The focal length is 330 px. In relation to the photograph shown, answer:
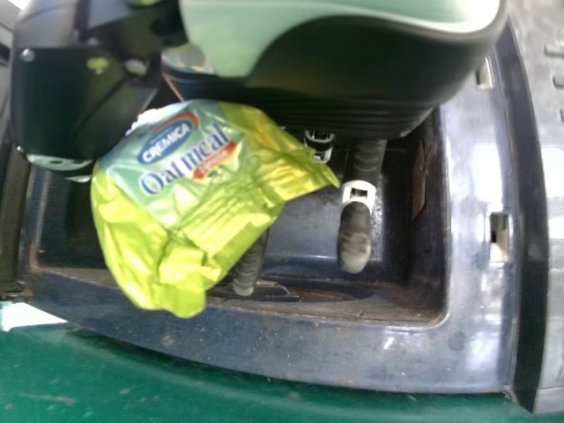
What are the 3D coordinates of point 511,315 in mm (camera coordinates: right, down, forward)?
(93, 49, 128)

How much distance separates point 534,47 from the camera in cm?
12.8

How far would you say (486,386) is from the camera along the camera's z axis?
0.412 feet

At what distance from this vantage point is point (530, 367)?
0.373 feet

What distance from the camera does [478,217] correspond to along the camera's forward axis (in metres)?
0.141

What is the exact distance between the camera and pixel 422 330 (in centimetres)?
13.7

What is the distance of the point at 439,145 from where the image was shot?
15.4 cm

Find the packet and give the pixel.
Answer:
(198, 189)

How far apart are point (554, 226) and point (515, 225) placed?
0.064ft

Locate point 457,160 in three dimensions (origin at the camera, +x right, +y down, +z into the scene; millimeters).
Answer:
(73, -22, 148)

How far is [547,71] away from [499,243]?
3.44 inches

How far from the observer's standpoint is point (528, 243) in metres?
0.127

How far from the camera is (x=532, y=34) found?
0.128 metres

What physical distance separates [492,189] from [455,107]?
0.150 feet

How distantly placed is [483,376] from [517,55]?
0.500ft
